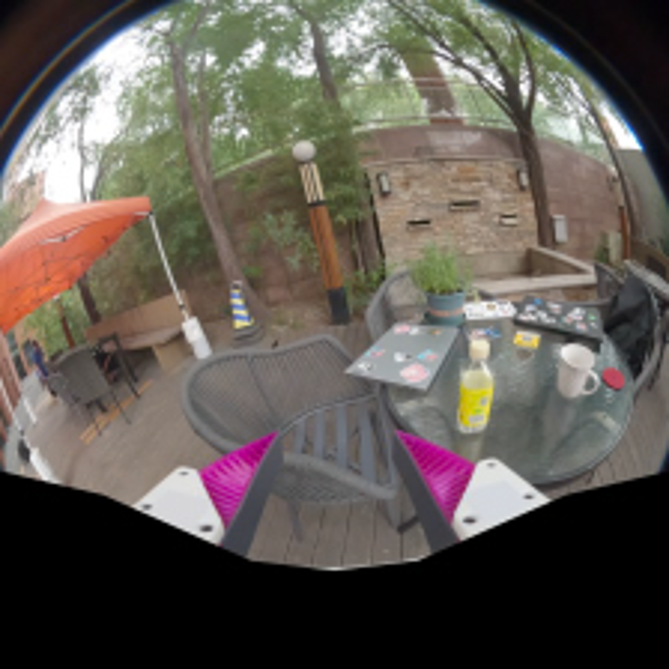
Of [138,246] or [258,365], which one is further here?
[138,246]

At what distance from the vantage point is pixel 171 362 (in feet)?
9.303

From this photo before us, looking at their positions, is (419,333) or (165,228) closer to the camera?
(419,333)

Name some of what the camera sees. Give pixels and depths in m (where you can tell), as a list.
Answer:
- dark-rimmed cup [577,368]
- round glass-topped counter [539,434]
- dark metal mesh chair [276,389]
- upright yellow plastic bottle [476,392]: 0.376 m

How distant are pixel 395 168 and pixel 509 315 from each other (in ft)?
10.078

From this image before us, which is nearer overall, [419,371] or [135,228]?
[419,371]

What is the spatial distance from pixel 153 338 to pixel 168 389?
759 millimetres

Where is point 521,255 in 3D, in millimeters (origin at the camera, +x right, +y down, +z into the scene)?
(2867, -1204, 3145)

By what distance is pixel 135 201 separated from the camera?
1832 millimetres

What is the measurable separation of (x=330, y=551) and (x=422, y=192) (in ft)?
12.621

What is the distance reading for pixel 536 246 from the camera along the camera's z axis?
9.909ft

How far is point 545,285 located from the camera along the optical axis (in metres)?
1.864

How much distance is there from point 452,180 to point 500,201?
809 millimetres

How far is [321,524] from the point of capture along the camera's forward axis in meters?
1.027

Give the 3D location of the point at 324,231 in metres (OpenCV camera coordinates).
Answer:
(-0.126, -1.052, 2.563)

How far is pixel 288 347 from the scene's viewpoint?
3.388 feet

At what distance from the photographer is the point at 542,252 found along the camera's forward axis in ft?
8.754

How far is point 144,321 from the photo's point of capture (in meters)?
3.045
